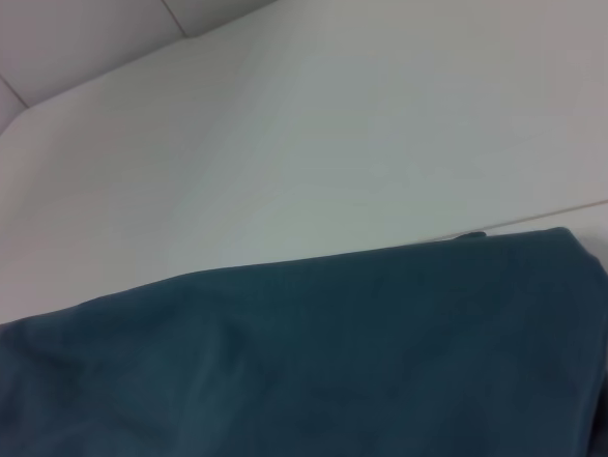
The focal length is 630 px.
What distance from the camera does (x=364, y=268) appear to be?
1.408 ft

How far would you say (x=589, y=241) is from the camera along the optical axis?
1.176 ft

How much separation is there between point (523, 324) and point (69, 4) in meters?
0.94

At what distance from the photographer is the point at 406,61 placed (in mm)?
619

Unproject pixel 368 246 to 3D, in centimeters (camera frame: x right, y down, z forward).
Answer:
(4.6, 1.3, 44.8)

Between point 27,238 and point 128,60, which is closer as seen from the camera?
point 27,238

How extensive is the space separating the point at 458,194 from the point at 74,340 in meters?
0.34

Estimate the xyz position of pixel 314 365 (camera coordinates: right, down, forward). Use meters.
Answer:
(0.006, 0.083, 0.382)

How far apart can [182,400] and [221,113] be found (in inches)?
16.28

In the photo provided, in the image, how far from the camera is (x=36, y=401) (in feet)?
1.65

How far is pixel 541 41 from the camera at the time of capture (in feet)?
1.74

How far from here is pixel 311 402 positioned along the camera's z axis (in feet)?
1.19

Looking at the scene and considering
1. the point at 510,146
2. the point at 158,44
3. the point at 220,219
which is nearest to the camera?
the point at 510,146

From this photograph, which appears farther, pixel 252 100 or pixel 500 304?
pixel 252 100

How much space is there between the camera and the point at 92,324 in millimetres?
547

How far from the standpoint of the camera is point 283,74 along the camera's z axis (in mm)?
745

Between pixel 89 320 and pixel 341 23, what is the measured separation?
45.7cm

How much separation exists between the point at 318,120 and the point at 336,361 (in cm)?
30.5

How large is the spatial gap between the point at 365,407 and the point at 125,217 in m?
0.41

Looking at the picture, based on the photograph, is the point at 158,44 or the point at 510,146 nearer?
the point at 510,146

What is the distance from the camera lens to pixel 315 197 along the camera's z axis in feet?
1.73

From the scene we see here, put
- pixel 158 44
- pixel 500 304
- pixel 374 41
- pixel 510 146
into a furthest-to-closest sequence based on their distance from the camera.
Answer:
pixel 158 44, pixel 374 41, pixel 510 146, pixel 500 304

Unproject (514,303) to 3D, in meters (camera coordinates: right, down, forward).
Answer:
(0.116, 0.041, 0.346)
